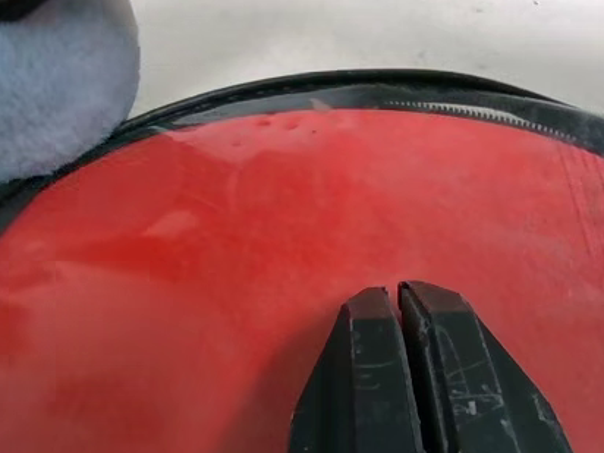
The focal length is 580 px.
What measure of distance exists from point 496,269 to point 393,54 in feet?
0.360

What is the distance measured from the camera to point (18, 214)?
0.119 metres

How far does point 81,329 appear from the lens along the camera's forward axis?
10.5 centimetres

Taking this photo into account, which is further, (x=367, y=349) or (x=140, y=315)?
(x=140, y=315)

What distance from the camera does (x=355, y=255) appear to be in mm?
112

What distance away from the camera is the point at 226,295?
0.108 metres

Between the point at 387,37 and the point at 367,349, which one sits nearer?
the point at 367,349

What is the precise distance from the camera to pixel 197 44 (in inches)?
7.87

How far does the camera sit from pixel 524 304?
105mm

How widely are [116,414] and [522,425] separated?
0.213ft

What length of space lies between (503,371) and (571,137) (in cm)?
8.1

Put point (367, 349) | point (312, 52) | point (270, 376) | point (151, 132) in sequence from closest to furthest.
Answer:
point (367, 349) → point (270, 376) → point (151, 132) → point (312, 52)

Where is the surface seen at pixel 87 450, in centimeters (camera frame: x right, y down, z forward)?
(-3.4, 3.6, 9.3)

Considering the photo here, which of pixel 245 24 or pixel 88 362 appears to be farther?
pixel 245 24

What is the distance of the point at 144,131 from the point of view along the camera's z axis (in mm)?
137

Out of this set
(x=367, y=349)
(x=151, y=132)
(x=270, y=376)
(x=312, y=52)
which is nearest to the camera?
(x=367, y=349)

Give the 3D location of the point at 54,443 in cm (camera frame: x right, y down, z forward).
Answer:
(-4.0, 3.5, 9.4)

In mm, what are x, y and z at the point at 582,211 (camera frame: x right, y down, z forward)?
(59, -3, 118)

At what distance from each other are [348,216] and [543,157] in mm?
47

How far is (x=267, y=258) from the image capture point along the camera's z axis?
0.369 feet

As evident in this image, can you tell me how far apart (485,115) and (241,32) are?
0.105 meters

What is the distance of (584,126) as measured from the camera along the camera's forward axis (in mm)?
130

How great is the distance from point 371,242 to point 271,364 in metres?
0.032
